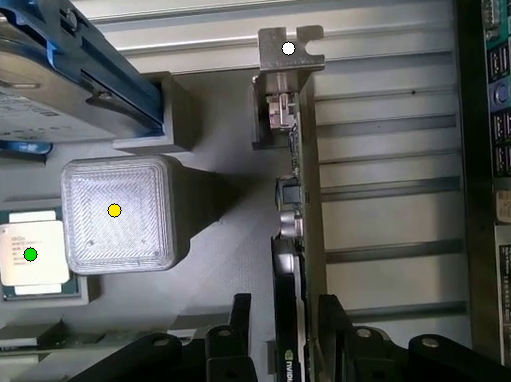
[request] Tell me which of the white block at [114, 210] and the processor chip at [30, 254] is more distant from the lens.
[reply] processor chip
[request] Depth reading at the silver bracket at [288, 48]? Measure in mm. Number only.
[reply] 106
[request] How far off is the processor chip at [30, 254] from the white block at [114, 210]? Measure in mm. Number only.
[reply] 164
